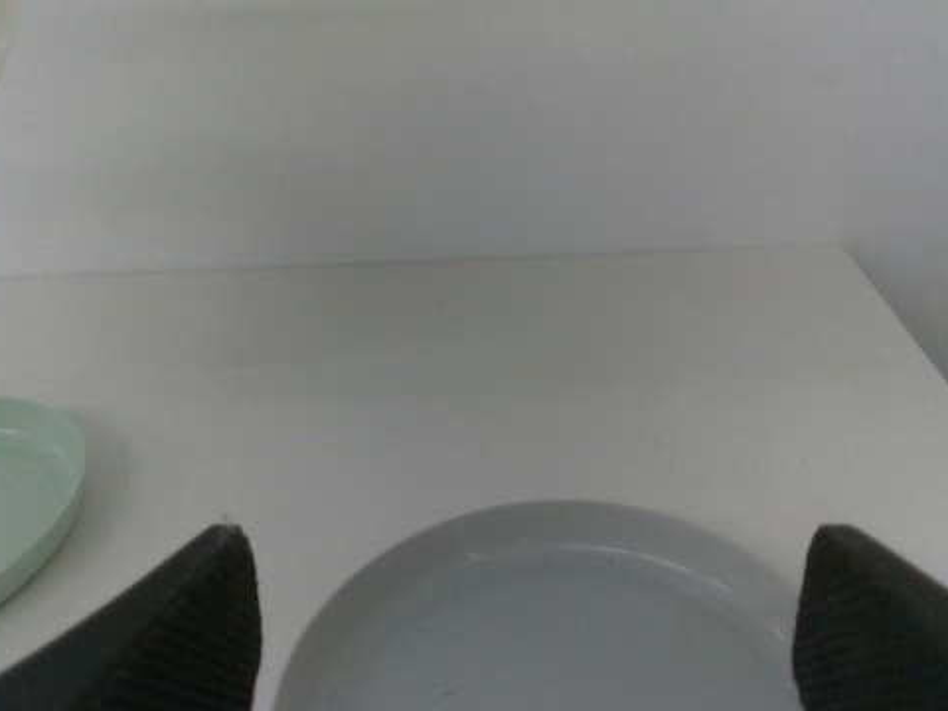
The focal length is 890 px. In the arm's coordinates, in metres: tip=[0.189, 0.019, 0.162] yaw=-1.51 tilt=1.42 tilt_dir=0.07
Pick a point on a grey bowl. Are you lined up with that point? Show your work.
Grey bowl: at (538, 605)
Where the gripper would land if lowered vertically: below the picture
Error right in the picture ≈ 0.009 m
Error up in the picture ≈ 0.167 m
Picture right, in the arm's axes = (cos(yaw), sin(yaw)) = (cos(-1.51), sin(-1.51)) = (0.061, -0.998)
Picture up, in the arm's axes = (-sin(yaw), cos(yaw)) = (0.998, 0.061)
Move = error right × picture right + error up × picture up = 0.009 × (0.061, -0.998) + 0.167 × (0.998, 0.061) = (0.167, 0.001) m
Goal = tip + move = (0.189, 0.019) + (0.167, 0.001) = (0.356, 0.020) m
Length of the move = √(0.167² + 0.001²) = 0.167 m
Lined up (within 0.02 m)? 0.167 ≥ 0.02, so no
